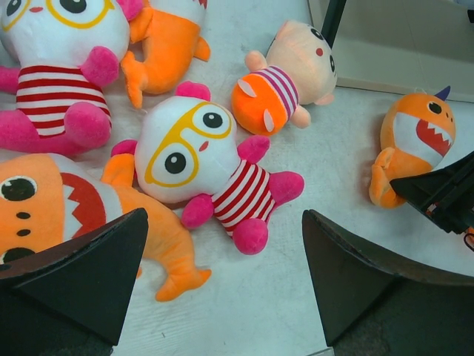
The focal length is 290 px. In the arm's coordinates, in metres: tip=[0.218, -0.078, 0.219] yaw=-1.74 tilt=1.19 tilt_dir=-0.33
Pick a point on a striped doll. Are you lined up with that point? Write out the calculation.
Striped doll: at (64, 46)
Where the gripper would land if lowered straight down: (171, 236)
Offset right in the image ≈ -0.116 m
Offset up in the image ≈ 0.165 m
Image right, in the arm's axes = (cos(yaw), sin(yaw)) = (cos(-1.74), sin(-1.74)) = (-0.168, -0.986)
Image up, in the arm's axes = (-sin(yaw), cos(yaw)) = (0.986, -0.168)
Move = offset right * image right + offset up * image up = -0.116 * (-0.168, -0.986) + 0.165 * (0.986, -0.168) = (0.182, 0.087) m
Target = tip + move = (0.218, -0.078) + (0.182, 0.087) = (0.400, 0.009) m
Length of the move = sqrt(0.182^2 + 0.087^2) = 0.202 m
Lined up (within 0.02 m)? 0.202 >= 0.02, so no
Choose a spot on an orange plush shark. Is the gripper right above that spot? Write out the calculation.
Orange plush shark: at (168, 25)
Where the gripper would land if lowered straight down: (171, 236)
Offset right in the image ≈ -0.023 m
Offset up in the image ≈ 0.238 m
Image right, in the arm's axes = (cos(yaw), sin(yaw)) = (cos(-1.74), sin(-1.74)) = (-0.168, -0.986)
Image up, in the arm's axes = (-sin(yaw), cos(yaw)) = (0.986, -0.168)
Move = offset right * image right + offset up * image up = -0.023 * (-0.168, -0.986) + 0.238 * (0.986, -0.168) = (0.239, -0.017) m
Target = tip + move = (0.218, -0.078) + (0.239, -0.017) = (0.457, -0.095) m
Length of the move = sqrt(0.239^2 + (-0.017)^2) = 0.240 m
Lined up (within 0.02 m)? 0.240 >= 0.02, so no
